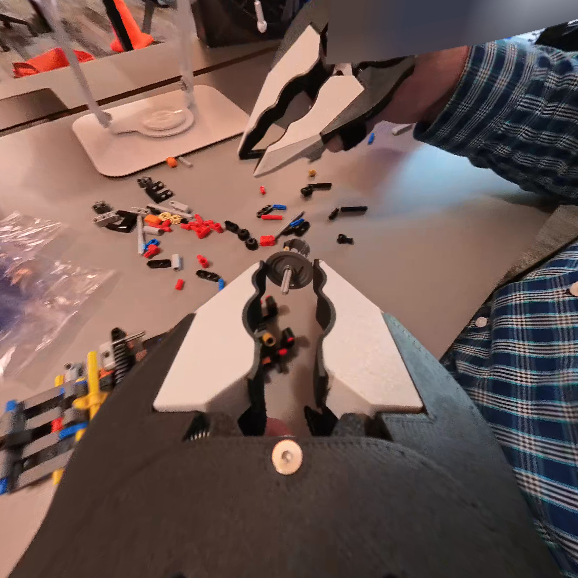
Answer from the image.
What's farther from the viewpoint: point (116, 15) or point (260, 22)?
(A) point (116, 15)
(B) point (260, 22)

A

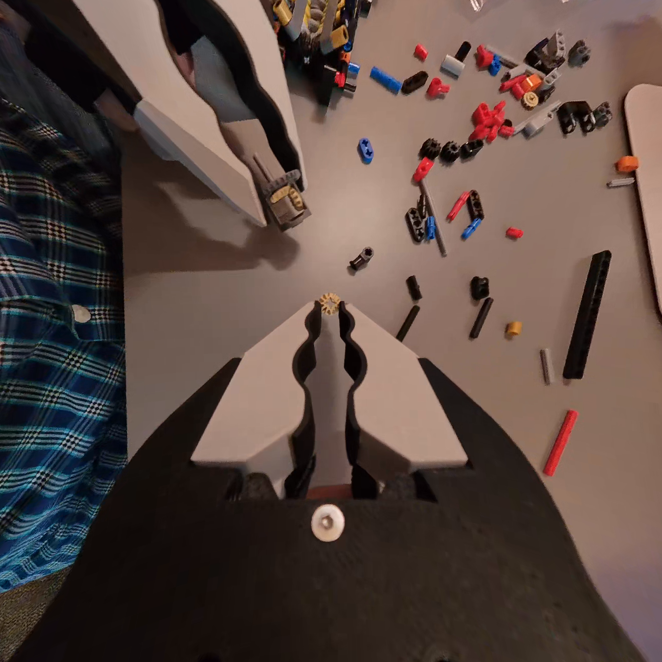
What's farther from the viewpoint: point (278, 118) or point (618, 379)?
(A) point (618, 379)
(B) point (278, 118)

A

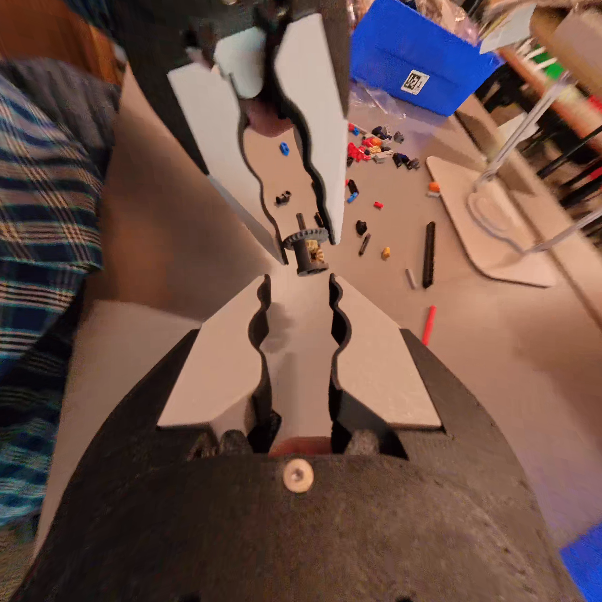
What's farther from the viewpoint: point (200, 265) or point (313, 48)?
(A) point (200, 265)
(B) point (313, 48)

A

